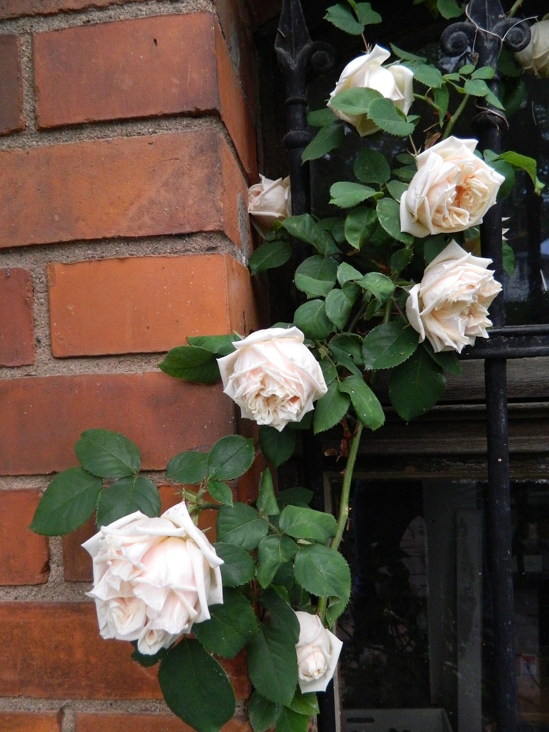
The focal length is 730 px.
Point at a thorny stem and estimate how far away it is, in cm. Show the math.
Position in the image: (343, 502)
Endpoints: (321, 621), (359, 421)
Apparent size = sqrt((359 - 321)^2 + (621 - 421)^2) = 204 px
Actual size ≈ 13.5 cm
Distance = focal length * actual size / apparent size = 730 * 13.5 / 204 = 48.3 cm
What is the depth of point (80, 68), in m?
0.434
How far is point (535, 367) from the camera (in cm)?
54.8
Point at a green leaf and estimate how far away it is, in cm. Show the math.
Position in the image: (273, 664)
Endpoints: (267, 625), (279, 703)
Apparent size = sqrt((279 - 267)^2 + (703 - 625)^2) = 79 px
Actual size ≈ 4.5 cm
Distance = focal length * actual size / apparent size = 730 * 4.5 / 79 = 41.6 cm
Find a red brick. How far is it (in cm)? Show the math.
Position in the image: (140, 74)
Endpoints: (35, 63), (239, 87)
Apparent size = sqrt((239 - 35)^2 + (87 - 63)^2) = 205 px
Actual size ≈ 12.1 cm
Distance = focal length * actual size / apparent size = 730 * 12.1 / 205 = 43.1 cm
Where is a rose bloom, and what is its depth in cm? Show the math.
Position in the image: (152, 577)
Endpoints: (138, 649), (178, 504)
Apparent size = sqrt((178 - 138)^2 + (649 - 504)^2) = 150 px
Actual size ≈ 7.4 cm
Distance = focal length * actual size / apparent size = 730 * 7.4 / 150 = 36.0 cm
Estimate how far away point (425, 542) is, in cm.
62.8
